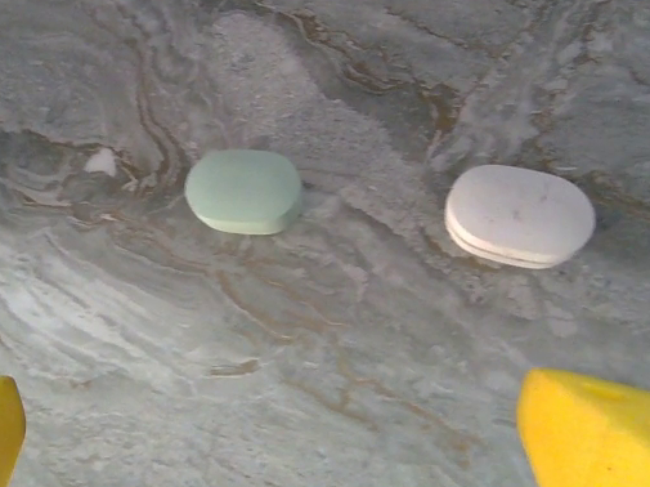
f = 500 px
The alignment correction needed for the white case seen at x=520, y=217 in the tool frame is 10.9 centimeters right and 2.4 centimeters down.
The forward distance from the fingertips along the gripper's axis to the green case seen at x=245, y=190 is 16.1 centimeters.
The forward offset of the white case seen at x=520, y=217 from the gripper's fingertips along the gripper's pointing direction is 12.4 centimeters.
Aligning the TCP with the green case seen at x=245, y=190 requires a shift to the left.
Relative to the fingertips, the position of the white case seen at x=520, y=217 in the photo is higher.
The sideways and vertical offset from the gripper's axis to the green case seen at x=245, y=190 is 1.1 centimeters left and 2.7 centimeters down.
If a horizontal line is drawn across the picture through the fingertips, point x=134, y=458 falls below it.
